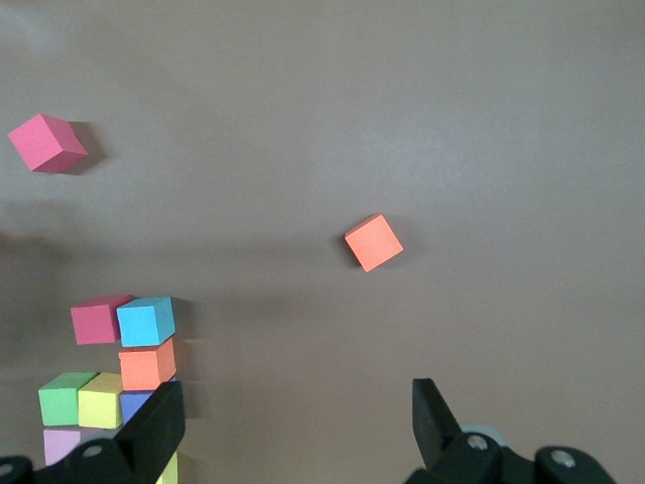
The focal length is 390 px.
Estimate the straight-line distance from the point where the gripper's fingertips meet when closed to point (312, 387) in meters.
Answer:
0.513

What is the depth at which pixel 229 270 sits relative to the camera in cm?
62.7

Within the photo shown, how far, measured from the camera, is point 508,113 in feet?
1.896

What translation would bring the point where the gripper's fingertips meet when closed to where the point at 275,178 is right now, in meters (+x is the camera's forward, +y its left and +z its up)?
(0.443, 0.065, 0.160)

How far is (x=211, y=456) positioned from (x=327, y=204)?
1.567 feet

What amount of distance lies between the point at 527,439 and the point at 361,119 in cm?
58.4

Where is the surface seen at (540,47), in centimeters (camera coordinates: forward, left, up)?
(56.5, -31.6, 28.6)

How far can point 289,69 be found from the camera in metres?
0.585

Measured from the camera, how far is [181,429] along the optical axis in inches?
5.92

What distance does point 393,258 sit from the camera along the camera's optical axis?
0.612m

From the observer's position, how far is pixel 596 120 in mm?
573

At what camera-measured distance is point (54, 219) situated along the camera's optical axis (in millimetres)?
629

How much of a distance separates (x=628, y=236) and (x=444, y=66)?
0.382 meters

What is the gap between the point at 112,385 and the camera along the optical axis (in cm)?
61.7

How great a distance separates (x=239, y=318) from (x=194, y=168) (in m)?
0.249

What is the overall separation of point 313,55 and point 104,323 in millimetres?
508

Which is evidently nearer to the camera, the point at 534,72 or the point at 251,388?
the point at 534,72

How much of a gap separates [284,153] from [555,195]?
41.8 centimetres

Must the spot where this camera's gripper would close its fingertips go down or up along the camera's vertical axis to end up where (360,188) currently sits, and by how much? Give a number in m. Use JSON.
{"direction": "up", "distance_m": 0.145}

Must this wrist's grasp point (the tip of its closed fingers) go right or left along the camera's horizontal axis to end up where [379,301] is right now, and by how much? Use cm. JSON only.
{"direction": "right", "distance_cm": 9.8}

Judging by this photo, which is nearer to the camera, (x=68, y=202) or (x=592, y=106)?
(x=592, y=106)

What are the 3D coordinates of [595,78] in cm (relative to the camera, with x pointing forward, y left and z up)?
(56.6, -39.6, 24.3)

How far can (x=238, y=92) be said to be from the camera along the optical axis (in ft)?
1.946

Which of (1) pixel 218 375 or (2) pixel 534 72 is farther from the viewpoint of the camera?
(1) pixel 218 375

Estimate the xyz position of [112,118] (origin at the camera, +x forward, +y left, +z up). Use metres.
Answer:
(0.606, 0.333, 0.196)
